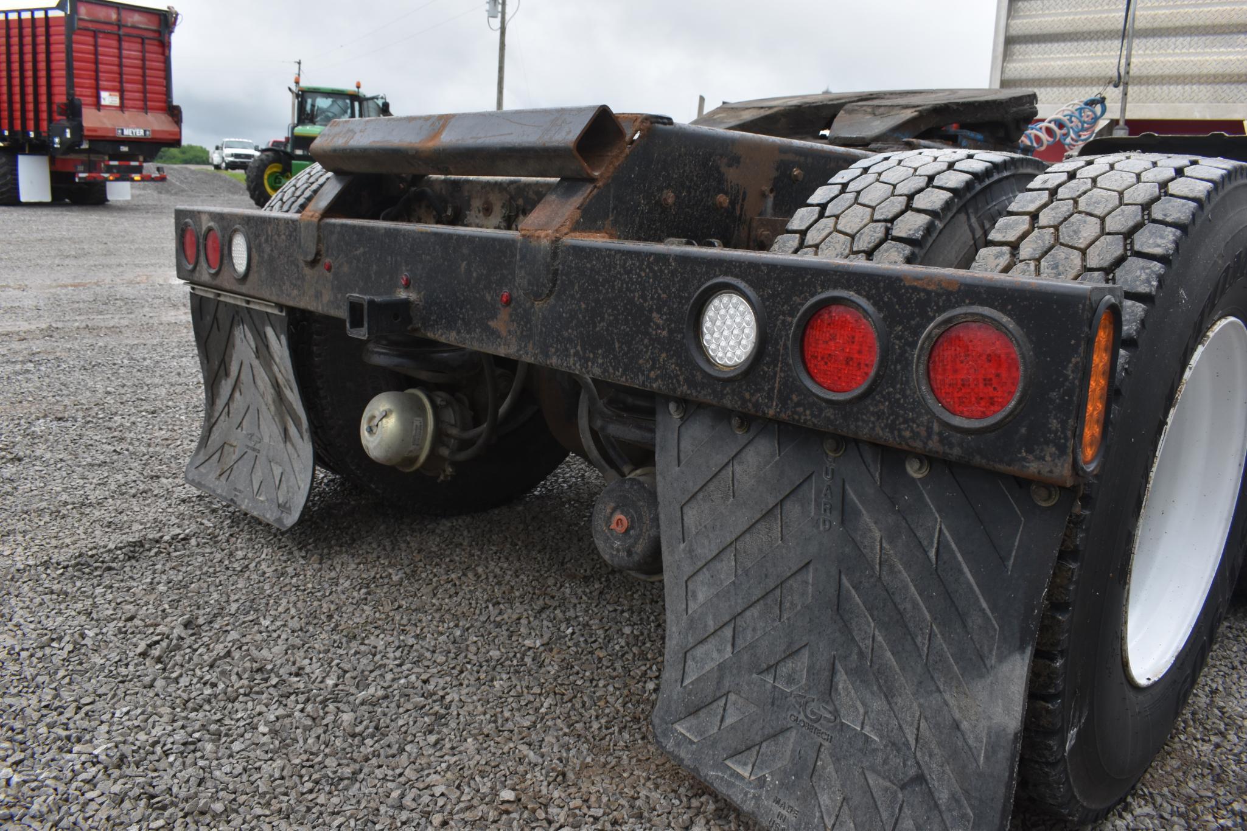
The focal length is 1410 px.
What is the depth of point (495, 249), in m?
3.052
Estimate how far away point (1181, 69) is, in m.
6.159
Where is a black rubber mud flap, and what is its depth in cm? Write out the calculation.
Position in the image: (251, 411)
Endpoints: (231, 302), (268, 521)
Size in the image = √((268 - 231)² + (521 - 302)²) = 222 px
Actual size ≈ 64.5 cm
Depth = focal length · actual size / size in the image = 1410 · 64.5 / 222 = 409.7 cm
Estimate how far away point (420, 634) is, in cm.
354.9
